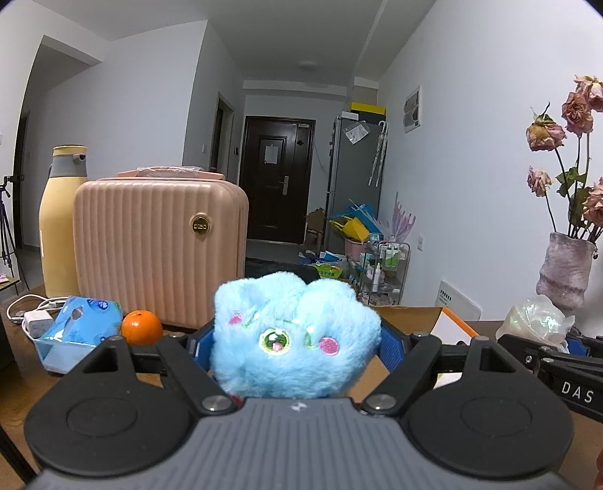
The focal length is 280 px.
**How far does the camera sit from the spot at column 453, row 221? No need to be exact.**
135 centimetres.

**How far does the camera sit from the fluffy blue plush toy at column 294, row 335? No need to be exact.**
11 centimetres.

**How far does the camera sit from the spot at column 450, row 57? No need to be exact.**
124 centimetres.

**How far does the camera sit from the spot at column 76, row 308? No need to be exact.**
29 centimetres.

